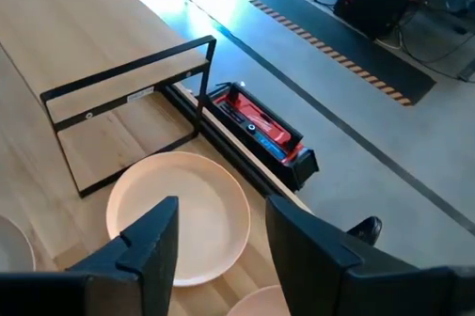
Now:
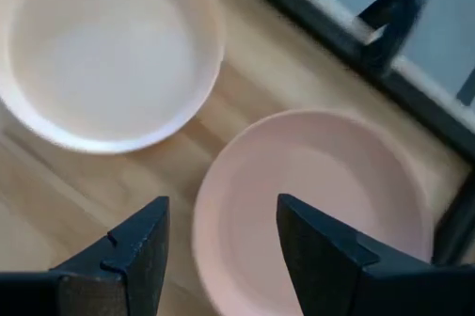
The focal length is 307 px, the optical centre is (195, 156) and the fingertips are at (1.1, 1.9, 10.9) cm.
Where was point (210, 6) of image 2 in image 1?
[245, 206]
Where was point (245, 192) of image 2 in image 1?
out of view
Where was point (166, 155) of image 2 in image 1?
[195, 297]
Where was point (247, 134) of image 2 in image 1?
[257, 294]
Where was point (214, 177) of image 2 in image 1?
out of view
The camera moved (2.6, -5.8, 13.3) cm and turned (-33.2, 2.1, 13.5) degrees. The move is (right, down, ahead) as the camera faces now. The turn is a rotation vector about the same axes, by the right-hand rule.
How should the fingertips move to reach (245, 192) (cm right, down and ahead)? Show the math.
Match in image 1: out of view, so can't triangulate
Depth ≈ 26.4 cm
Right of the camera = (x - centre x) · depth / focal length = (245 - 195) · 26.4 / 307 = 4.3 cm
Down from the camera = (y - centre y) · depth / focal length = (192 - 156) · 26.4 / 307 = 3.1 cm
From the fingertips = (right, down, depth) - fingertips = (4.3, 3.1, 26.4) - (1.1, 1.9, 10.9) = (3.2, 1.2, 15.5) cm
Between the fingers? no
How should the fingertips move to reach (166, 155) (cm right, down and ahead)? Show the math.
Match in image 1: (195, 297)
Lens distortion: small
Corrected for the turn = (195, 297) rotated by (33.2, -2.1, -13.5) degrees = (194, 109)
Disparity in y = 109 - 155 = -46 px
Pixels from centre = 109 - 156 = -47 px
Depth = (focal length · move down - pixels from centre · move ahead) / disparity = (307 · (-5.8) - (-47) · 13.3) / (-46) = (-1780.6 - (-625.1)) / (-46) = -1155.5 / (-46) = 25.1 cm
Right of the camera = (x - centre x) · depth / focal length = (166 - 195) · 25.1 / 307 = -2.4 cm
Down from the camera = (y - centre y) · depth / focal length = (155 - 156) · 25.1 / 307 = -0.1 cm
From the fingertips = (right, down, depth) - fingertips = (-2.4, -0.1, 25.1) - (1.1, 1.9, 10.9) = (-3.5, -2.0, 14.2) cm
Between the fingers? no
